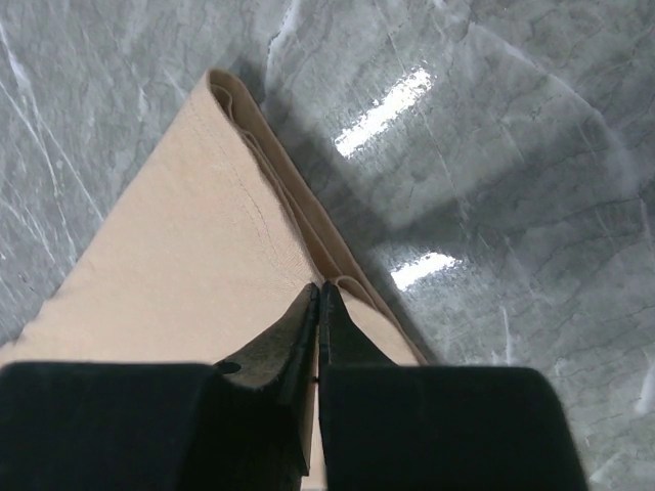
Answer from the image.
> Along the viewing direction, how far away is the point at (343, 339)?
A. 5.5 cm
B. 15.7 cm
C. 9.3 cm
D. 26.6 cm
C
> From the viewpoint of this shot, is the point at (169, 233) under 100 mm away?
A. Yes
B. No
B
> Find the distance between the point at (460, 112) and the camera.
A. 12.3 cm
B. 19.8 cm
A
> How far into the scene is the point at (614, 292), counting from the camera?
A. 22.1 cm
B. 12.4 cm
B
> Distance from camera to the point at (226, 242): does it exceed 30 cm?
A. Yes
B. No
B
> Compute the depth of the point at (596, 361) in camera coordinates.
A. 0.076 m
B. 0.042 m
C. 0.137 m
C
